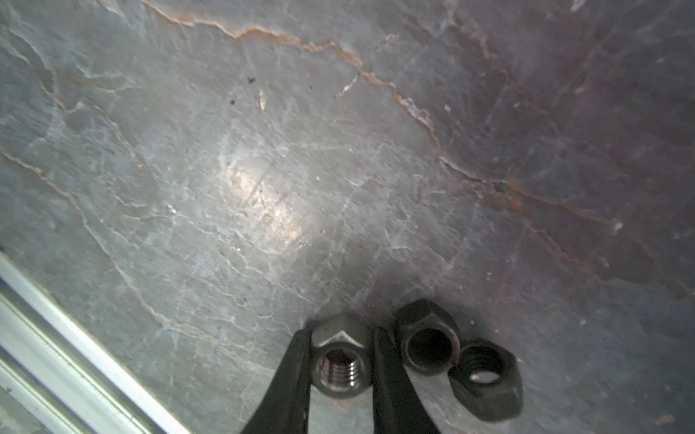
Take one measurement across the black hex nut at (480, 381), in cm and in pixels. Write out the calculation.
Physical size ≈ 2.2 cm
Edges: (452, 389), (519, 372)
Apparent size = √((519 − 452)² + (389 − 372)²) = 69 px
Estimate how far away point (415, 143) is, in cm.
8.4
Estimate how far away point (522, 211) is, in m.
0.085
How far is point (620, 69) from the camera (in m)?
0.075
